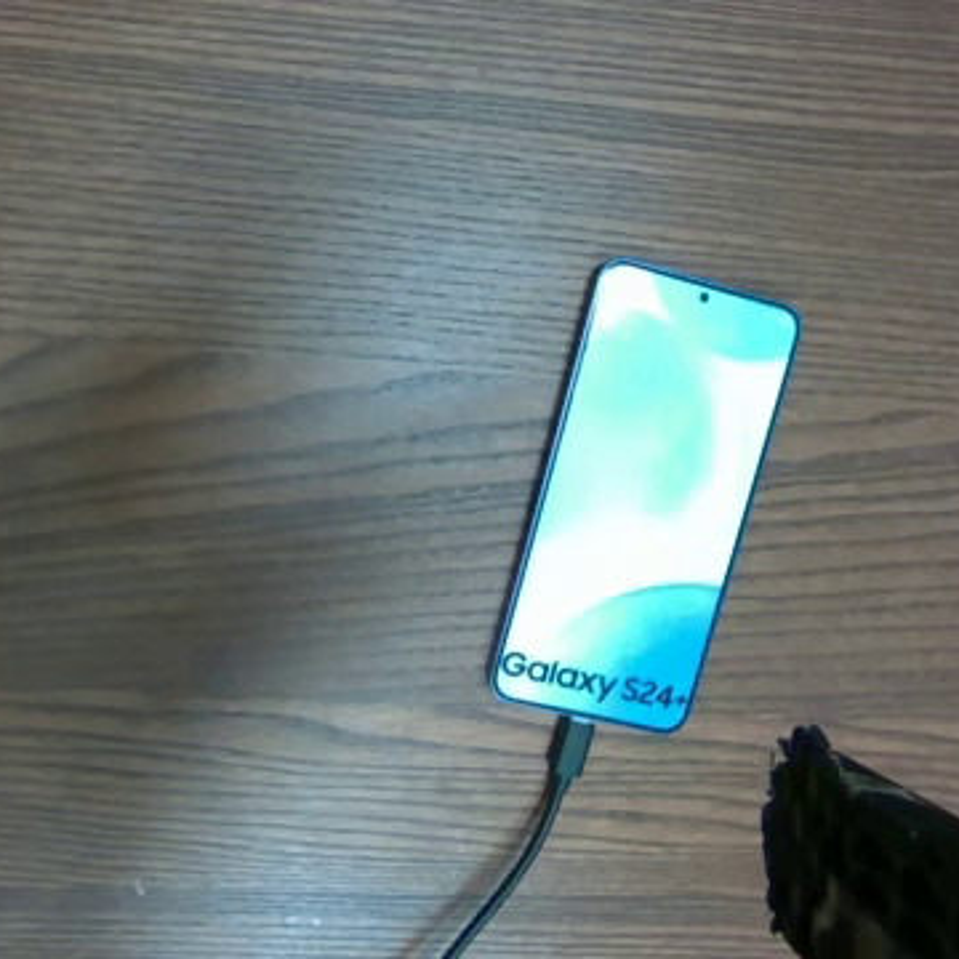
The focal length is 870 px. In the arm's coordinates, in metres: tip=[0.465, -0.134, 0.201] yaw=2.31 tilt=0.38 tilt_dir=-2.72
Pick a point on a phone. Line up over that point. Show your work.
Phone: at (685, 344)
Where the gripper would land: (297, 520)
Gap right in the image ≈ 0.133 m
Gap up in the image ≈ 0.063 m
Image right, in the arm's axes = (cos(yaw), sin(yaw)) = (cos(2.31), sin(2.31)) = (-0.674, 0.739)
Image up, in the arm's axes = (-sin(yaw), cos(yaw)) = (-0.739, -0.674)
Move = gap right · image right + gap up · image up = 0.133 · (-0.674, 0.739) + 0.063 · (-0.739, -0.674) = (-0.136, 0.056) m
Goal = tip + move = (0.465, -0.134) + (-0.136, 0.056) = (0.329, -0.078) m
Distance to move = √((-0.136)² + 0.056²) = 0.147 m
Lined up before moving (within 0.02 m)? 0.147 ≥ 0.02, so no
